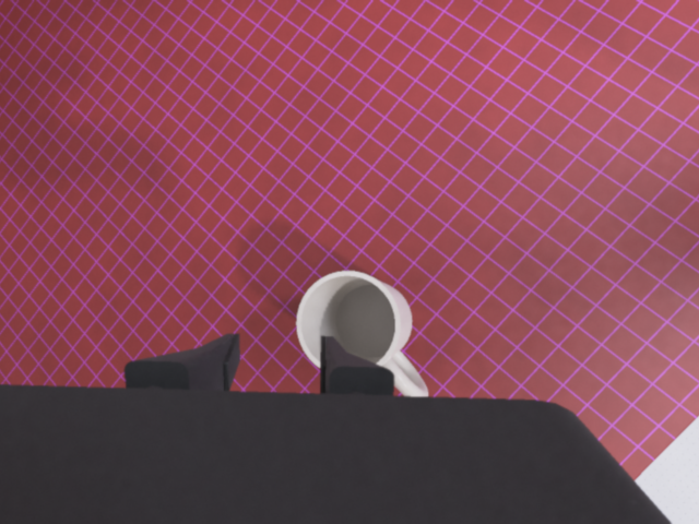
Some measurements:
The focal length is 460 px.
The spot at pixel 59,340 is further than the mug seen at 360,324 by how much? Tell me briefly.
Answer:
I'd say 6.3 cm.
Need depth of the spot at pixel 24,142 from the camera. Tell me briefly.
Answer:
It's about 49.4 cm away.
Distance of the spot at pixel 542,63 from the lens? Tell me briefly.
Answer:
39.3 cm from the camera.
In three-dimensional space, how far apart are the mug seen at 360,324 and the spot at pixel 542,63? Tell me briefly.
Answer:
Roughly 26.0 cm.
Estimate, in the real 3D scene, the distance from the spot at pixel 59,340 to the spot at pixel 526,378. Tell me briefly.
Answer:
The distance is about 44.7 cm.
What's the depth of the spot at pixel 454,360 in this frame? Tell me briefly.
Answer:
38.2 cm.
From the camera, how far is the spot at pixel 429,131? Tell me briefly.
Answer:
Around 40.5 cm.
Calculate the distance from the spot at pixel 454,360 to the spot at pixel 553,120. Tell me briefly.
Answer:
approx 20.8 cm
